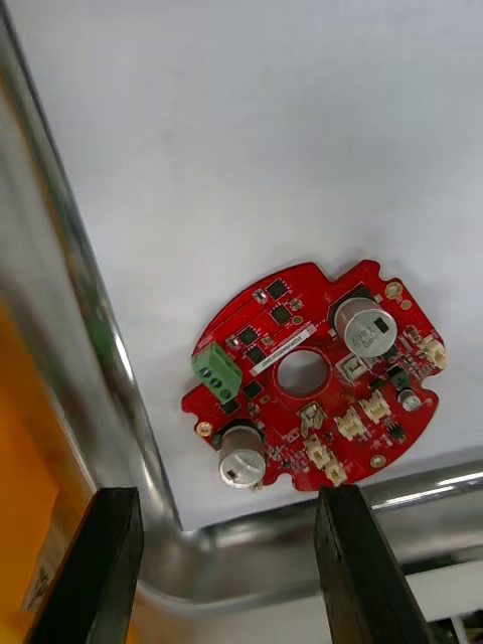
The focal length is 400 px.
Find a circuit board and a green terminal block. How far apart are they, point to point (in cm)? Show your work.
Circuit board: at (362, 415), depth ~ 14.6 cm
Green terminal block: at (213, 367), depth ~ 12.7 cm
Difference in the image plane ~ 5.8 cm
Depth difference = 14.6 - 12.7 = 1.9 cm
Total distance = sqrt(difference in the image plane**2 + depth difference**2) = sqrt(5.8**2 + 1.9**2) = 6.1 cm
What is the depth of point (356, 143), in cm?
11.8
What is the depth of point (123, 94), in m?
0.106
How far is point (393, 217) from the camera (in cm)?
12.8
